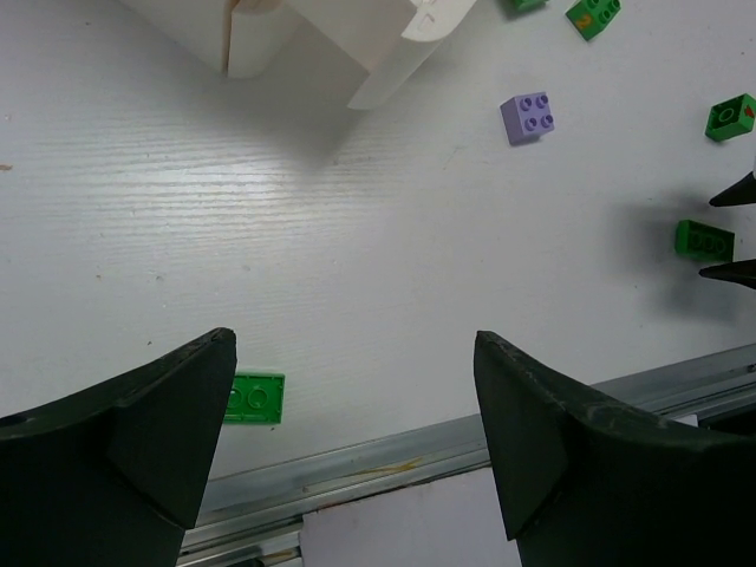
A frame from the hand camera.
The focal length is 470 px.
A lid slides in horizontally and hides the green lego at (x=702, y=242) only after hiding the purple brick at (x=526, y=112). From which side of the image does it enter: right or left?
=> Left.
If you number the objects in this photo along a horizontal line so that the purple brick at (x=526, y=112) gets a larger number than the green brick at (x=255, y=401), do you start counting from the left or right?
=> Left.
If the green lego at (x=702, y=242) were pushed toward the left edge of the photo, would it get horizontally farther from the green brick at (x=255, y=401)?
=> No.
